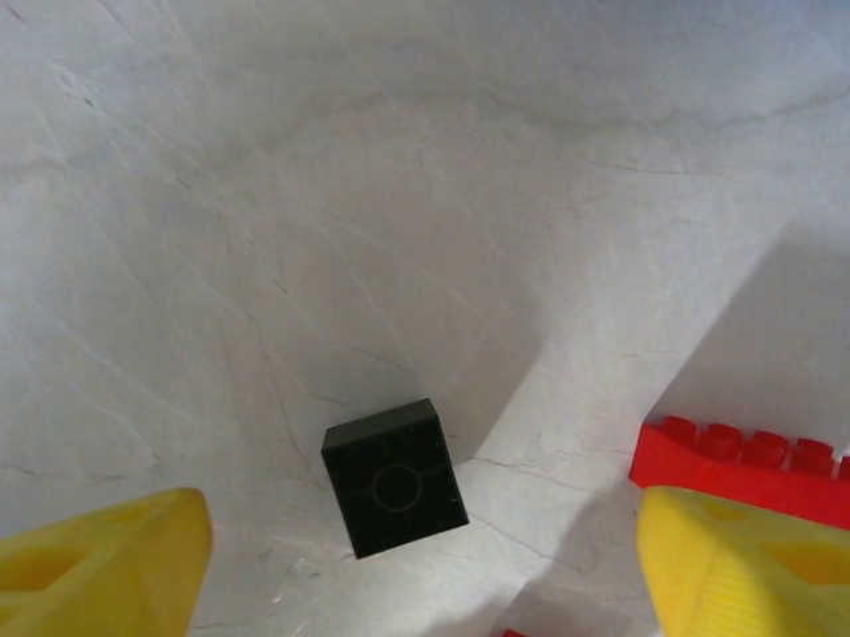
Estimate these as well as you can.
Q1. Dragging a cursor across the photo from the right edge to the left edge, which would it pass first, the red studded brick at pixel (737, 455) or the small black cube at pixel (395, 475)?
A1. the red studded brick

Q2. If this shot were printed on clear film and looked at from the back, would the red studded brick at pixel (737, 455) appear on the left or right of the small black cube at pixel (395, 475)?
A2. left

